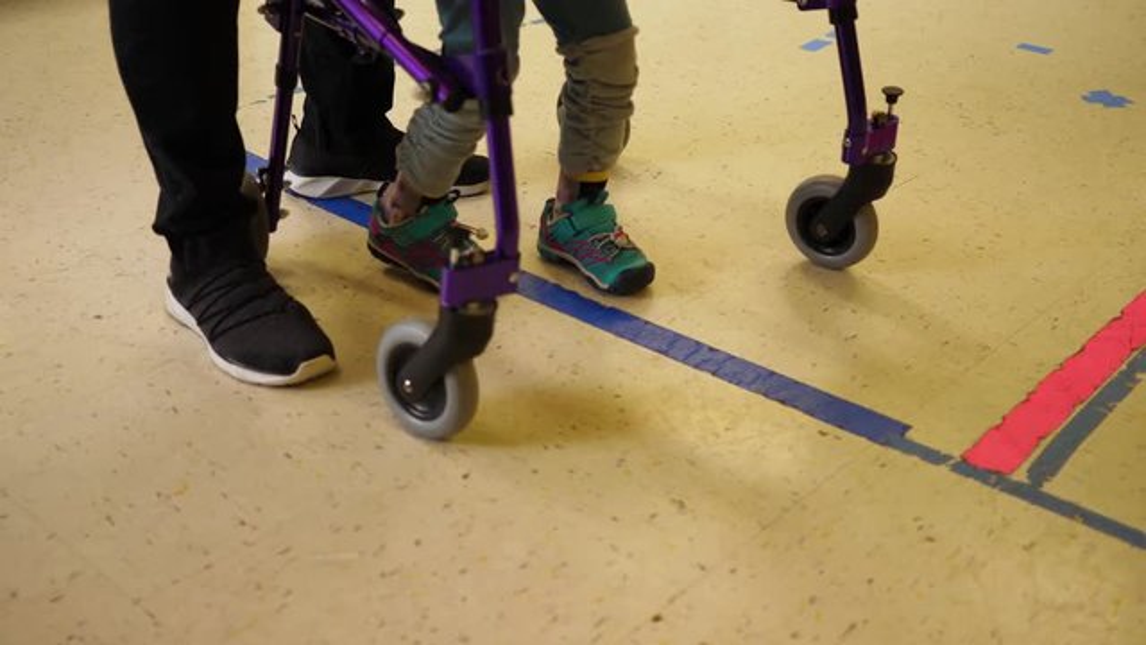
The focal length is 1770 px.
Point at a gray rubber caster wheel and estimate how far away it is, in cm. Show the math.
Position in the image: (439, 396)
Edge pixels: (385, 332), (457, 430)
Apparent size = sqrt((457 - 385)^2 + (430 - 332)^2) = 122 px
True size: about 12.6 cm
Distance from the camera = focal length * true size / apparent size = 1770 * 12.6 / 122 = 182.8 cm
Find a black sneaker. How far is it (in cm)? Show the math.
Position in the image: (362, 171)
Edge pixels: (287, 169), (487, 176)
Apparent size = sqrt((487 - 287)^2 + (176 - 169)^2) = 200 px
True size: about 26.9 cm
Distance from the camera = focal length * true size / apparent size = 1770 * 26.9 / 200 = 238.1 cm
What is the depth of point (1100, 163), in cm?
245.5
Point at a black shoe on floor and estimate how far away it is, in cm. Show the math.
Position in the image: (246, 318)
Edge pixels: (172, 260), (319, 375)
Apparent size = sqrt((319 - 172)^2 + (375 - 260)^2) = 187 px
True size: about 20.8 cm
Distance from the camera = focal length * true size / apparent size = 1770 * 20.8 / 187 = 196.9 cm
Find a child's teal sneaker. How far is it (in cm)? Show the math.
Position in the image: (595, 246)
Edge pixels: (545, 208), (647, 285)
Apparent size = sqrt((647 - 545)^2 + (285 - 208)^2) = 128 px
True size: about 15.4 cm
Distance from the camera = focal length * true size / apparent size = 1770 * 15.4 / 128 = 213.0 cm
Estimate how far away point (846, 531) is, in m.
1.734
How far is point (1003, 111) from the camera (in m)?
2.655
